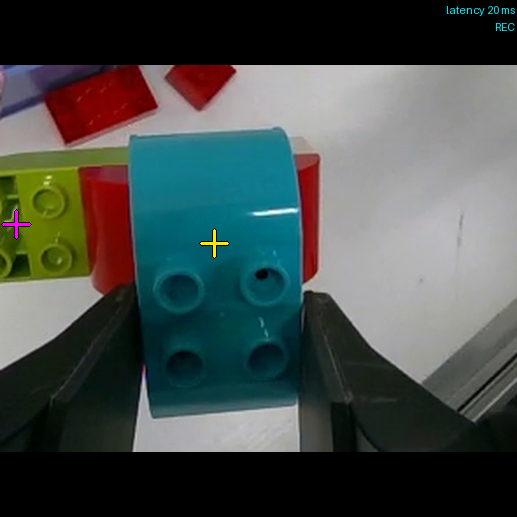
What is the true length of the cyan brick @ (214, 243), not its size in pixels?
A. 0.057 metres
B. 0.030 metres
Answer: A
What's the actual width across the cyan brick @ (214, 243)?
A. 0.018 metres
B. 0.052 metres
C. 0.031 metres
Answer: C
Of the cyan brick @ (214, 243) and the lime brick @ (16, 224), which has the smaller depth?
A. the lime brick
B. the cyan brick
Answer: B
